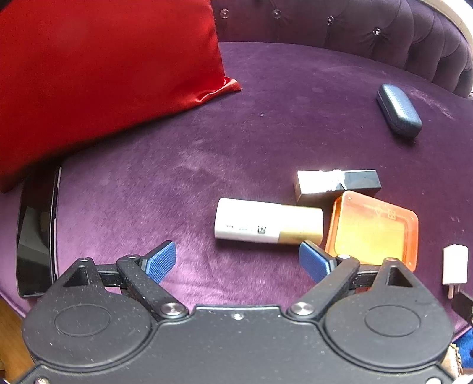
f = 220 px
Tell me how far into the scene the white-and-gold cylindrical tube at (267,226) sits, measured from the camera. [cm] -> 15.4
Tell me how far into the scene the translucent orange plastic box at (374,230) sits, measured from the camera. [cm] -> 14.7
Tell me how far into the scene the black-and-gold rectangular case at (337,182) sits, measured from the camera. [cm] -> 16.6
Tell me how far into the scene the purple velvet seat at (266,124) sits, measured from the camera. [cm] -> 21.9
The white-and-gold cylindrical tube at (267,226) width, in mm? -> 29
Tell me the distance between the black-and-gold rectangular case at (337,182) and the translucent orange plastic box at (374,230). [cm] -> 5.0
